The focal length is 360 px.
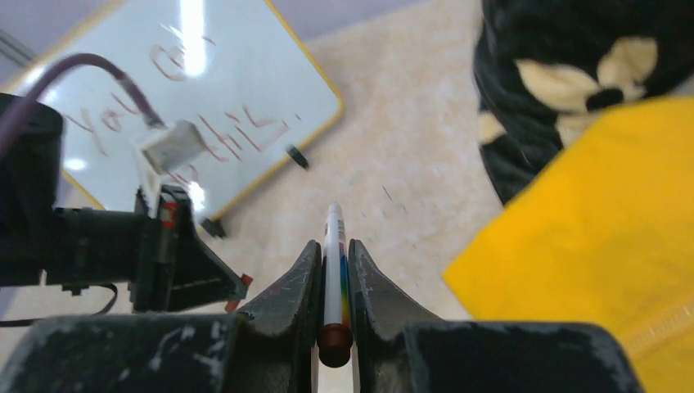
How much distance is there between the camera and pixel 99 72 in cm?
43.4

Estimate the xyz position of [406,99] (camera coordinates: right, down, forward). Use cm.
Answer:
(8.3, -14.0, 49.8)

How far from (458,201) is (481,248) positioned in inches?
3.21

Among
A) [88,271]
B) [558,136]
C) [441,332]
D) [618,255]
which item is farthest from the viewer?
[558,136]

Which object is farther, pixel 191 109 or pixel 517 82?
pixel 191 109

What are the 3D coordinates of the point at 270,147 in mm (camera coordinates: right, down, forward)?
(-106, -70, 488)

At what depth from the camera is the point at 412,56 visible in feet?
1.758

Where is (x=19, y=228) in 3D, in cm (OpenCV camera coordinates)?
(-19.5, 1.8, 20.8)

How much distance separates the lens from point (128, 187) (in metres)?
0.466

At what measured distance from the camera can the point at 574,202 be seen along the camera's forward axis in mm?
298

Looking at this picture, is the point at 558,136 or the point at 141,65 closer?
the point at 558,136

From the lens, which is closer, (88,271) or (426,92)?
(88,271)

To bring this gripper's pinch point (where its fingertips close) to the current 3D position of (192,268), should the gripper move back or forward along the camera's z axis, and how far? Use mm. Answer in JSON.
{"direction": "forward", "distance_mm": 132}

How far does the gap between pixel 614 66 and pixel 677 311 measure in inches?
8.17

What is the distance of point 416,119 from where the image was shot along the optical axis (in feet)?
1.550

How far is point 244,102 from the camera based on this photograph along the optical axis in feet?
1.545

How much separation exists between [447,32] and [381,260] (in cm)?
36.7

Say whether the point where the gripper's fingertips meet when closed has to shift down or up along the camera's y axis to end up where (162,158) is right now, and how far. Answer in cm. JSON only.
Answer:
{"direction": "up", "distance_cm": 4.9}

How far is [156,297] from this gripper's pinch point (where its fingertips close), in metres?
0.192

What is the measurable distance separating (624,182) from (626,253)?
0.201ft

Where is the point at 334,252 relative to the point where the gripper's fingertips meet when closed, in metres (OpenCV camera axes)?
(-0.001, 0.000, -0.014)

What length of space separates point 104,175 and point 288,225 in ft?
0.817

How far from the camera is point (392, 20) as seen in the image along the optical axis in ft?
1.976

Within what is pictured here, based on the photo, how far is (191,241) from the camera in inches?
10.78

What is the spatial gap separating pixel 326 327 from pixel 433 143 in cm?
38.0

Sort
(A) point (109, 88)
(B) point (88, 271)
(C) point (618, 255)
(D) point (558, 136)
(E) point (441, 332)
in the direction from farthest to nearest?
(A) point (109, 88)
(D) point (558, 136)
(C) point (618, 255)
(B) point (88, 271)
(E) point (441, 332)

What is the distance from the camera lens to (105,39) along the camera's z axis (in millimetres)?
428
